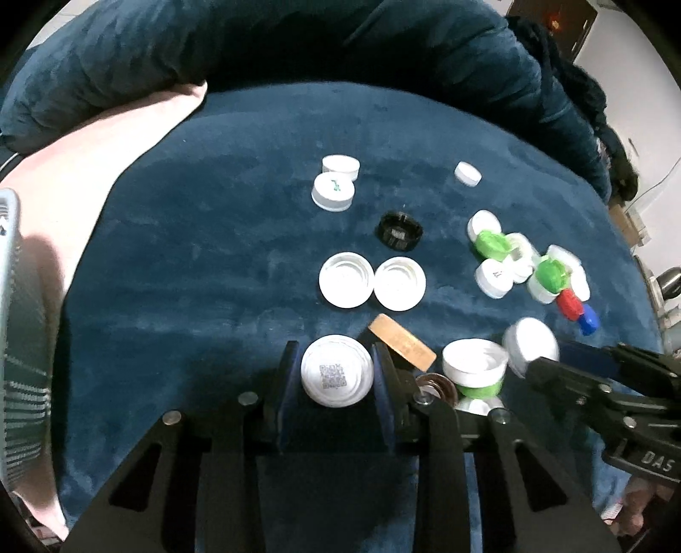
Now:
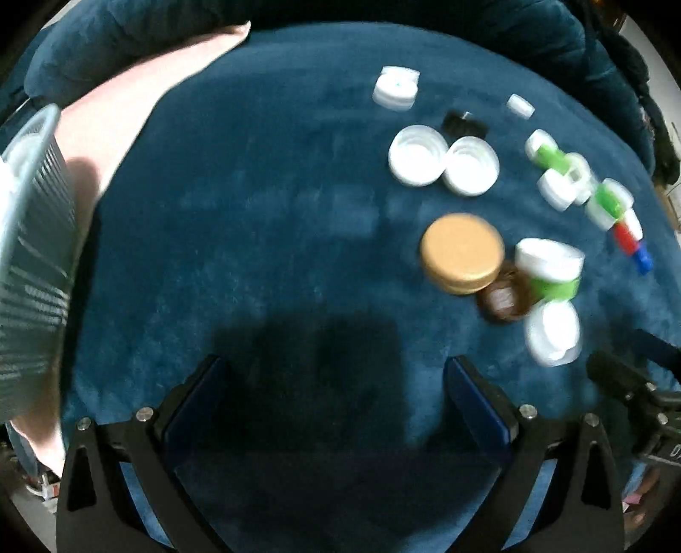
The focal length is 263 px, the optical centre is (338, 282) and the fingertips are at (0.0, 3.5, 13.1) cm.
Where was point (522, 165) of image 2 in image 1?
[460, 257]
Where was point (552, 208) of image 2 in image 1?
[488, 297]
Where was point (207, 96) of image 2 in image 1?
[157, 187]
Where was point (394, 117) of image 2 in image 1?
[330, 227]
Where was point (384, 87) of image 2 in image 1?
[322, 192]
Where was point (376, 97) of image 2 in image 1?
[315, 200]
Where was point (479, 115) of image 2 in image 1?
[418, 205]
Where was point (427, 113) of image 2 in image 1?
[364, 216]
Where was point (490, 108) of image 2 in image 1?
[433, 189]
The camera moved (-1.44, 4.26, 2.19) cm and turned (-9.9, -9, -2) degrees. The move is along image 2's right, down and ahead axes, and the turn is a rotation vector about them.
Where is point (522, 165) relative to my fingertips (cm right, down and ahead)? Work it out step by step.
Same point in image 1: (460, 257)
Lens distortion: too large to triangulate
Depth ≈ 15.1 cm
Right of the camera ≈ 14.2 cm
Down from the camera ≈ -9.1 cm
Offset = (right, down, depth) − fingertips = (14.2, -9.1, 15.1) − (0.0, 3.5, 13.1) = (14.2, -12.6, 2.0) cm
Between the fingers? no
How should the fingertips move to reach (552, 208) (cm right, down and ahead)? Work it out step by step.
Same point in image 1: (488, 297)
Lens distortion: too large to triangulate
Depth ≈ 13.9 cm
Right of the camera ≈ 15.6 cm
Down from the camera ≈ -5.5 cm
Offset = (right, down, depth) − fingertips = (15.6, -5.5, 13.9) − (0.0, 3.5, 13.1) = (15.6, -9.0, 0.8) cm
Between the fingers? no
